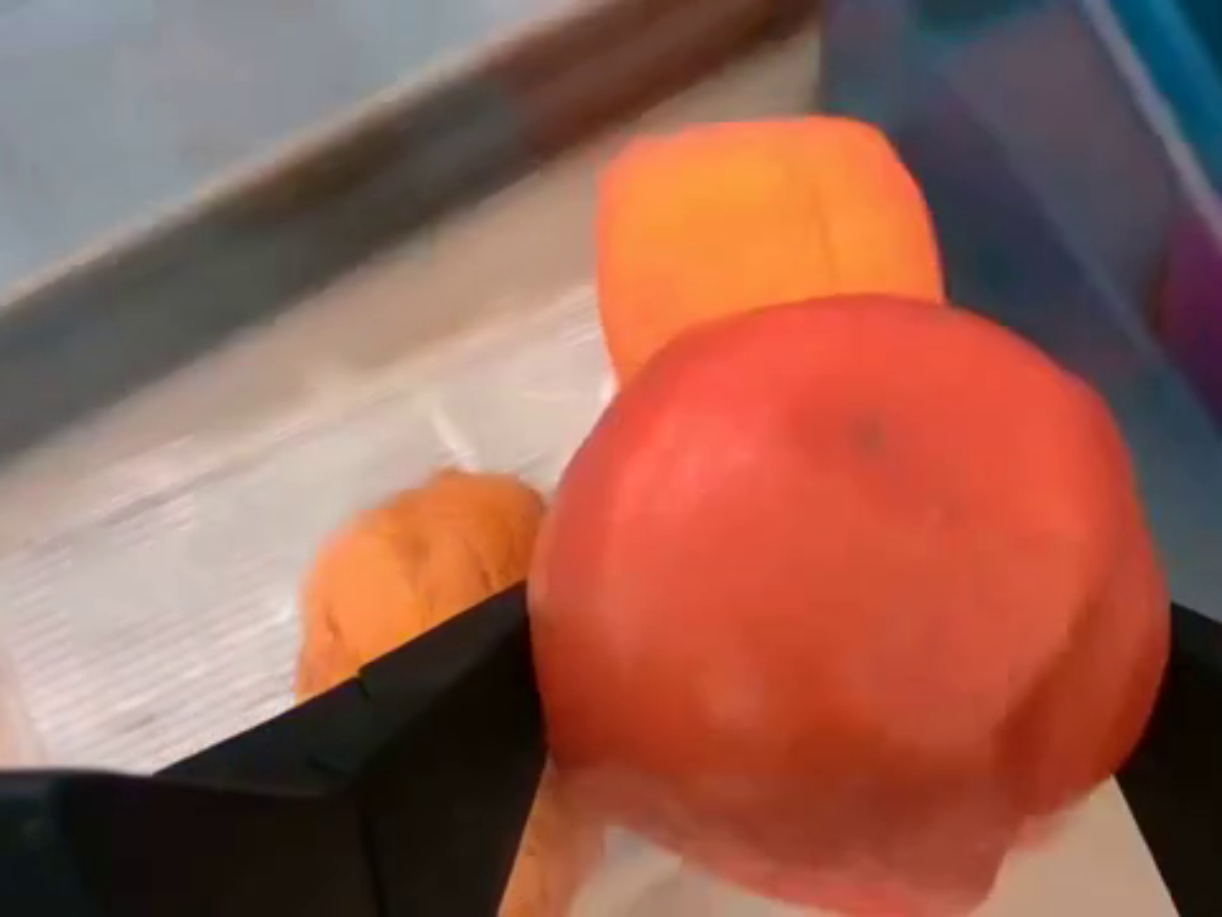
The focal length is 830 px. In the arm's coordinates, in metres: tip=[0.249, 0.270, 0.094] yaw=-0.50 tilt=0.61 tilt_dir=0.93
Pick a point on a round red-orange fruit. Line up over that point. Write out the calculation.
Round red-orange fruit: pixel (849, 587)
Going straight down, the gripper lands at: (806, 610)
Gap right in the picture ≈ -0.004 m
Gap up in the picture ≈ -0.001 m
Picture right, in the arm's axes = (cos(yaw), sin(yaw)) = (cos(-0.50), sin(-0.50)) = (0.878, -0.479)
Picture up, in the arm's axes = (-sin(yaw), cos(yaw)) = (0.479, 0.878)
Move = gap right × picture right + gap up × picture up = -0.004 × (0.878, -0.479) + (-0.001) × (0.479, 0.878) = (-0.004, 0.001) m
Target = tip + move = (0.249, 0.270) + (-0.004, 0.001) = (0.245, 0.271) m
Distance to move = √((-0.004)² + 0.001²) = 0.004 m
Lined up before moving (within 0.02 m)? 0.004 < 0.02, so yes
